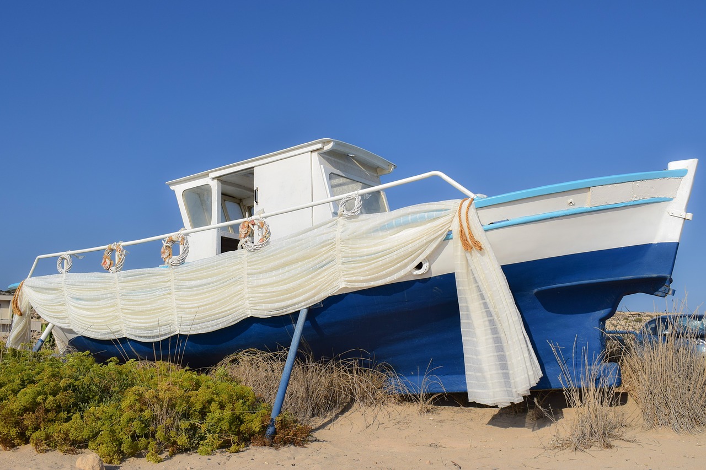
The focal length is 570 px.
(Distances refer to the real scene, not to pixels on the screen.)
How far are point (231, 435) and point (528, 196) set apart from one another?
3492 mm

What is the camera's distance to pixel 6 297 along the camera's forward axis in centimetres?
1820

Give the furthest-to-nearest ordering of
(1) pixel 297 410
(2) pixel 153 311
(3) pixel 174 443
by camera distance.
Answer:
(2) pixel 153 311 → (1) pixel 297 410 → (3) pixel 174 443

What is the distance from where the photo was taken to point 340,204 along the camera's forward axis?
6129 millimetres

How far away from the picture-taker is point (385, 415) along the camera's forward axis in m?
6.15

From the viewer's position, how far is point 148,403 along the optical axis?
515 cm

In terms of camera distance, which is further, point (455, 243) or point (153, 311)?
point (153, 311)

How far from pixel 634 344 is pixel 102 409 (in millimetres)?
5296

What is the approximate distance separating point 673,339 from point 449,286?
215 cm

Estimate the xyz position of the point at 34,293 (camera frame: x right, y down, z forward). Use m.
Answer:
(-4.95, 0.91, 8.88)

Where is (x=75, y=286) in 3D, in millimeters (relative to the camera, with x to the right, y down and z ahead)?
(-3976, 734, 8180)

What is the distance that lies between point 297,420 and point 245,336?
1.65m

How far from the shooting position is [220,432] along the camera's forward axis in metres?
5.05

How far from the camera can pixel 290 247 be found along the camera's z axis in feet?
20.4

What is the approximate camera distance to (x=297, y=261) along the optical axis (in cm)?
619

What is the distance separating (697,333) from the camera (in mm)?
5688

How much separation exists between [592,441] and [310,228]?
132 inches

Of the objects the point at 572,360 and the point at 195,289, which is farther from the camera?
the point at 195,289

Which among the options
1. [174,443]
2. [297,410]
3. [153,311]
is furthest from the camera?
[153,311]

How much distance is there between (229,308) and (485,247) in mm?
3093

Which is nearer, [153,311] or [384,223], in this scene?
[384,223]

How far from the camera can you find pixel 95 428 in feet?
16.3

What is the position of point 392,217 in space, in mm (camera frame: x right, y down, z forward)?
(402, -172, 5738)
